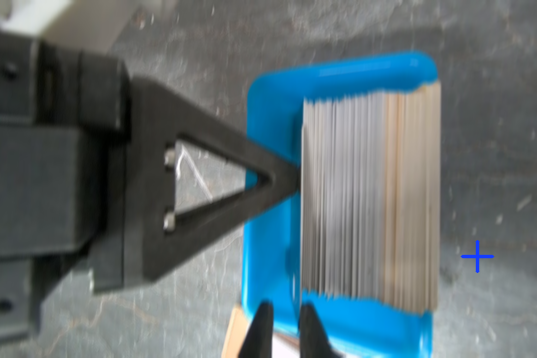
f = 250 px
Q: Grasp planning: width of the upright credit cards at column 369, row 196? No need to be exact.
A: Approximately 0.06 m.
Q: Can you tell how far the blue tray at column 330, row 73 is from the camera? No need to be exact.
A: Somewhere near 0.13 m.
